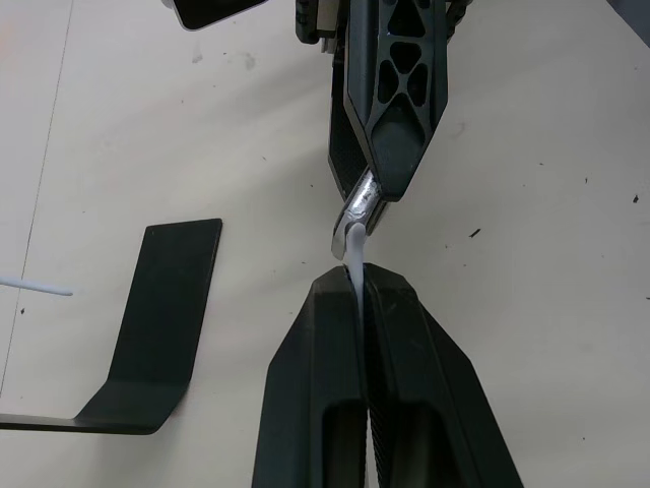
Operator: Please determine whether point (x=246, y=144) is closer to the camera than the slim white strap located at (x=354, y=253).
Robot: nope
Operator: Please determine whether point (x=366, y=311) is closer to the camera than point (x=167, y=347).
Robot: yep
Operator: Please determine whether point (x=166, y=384) is closer to the camera than point (x=119, y=327).
Robot: yep
Operator: Please determine whether point (x=537, y=353) is closer to the camera than point (x=235, y=74).
Robot: yep
Operator: Straight-line distance, point (x=235, y=74) to the slim white strap located at (x=354, y=253)?
Robot: Straight line: 26.9 centimeters.
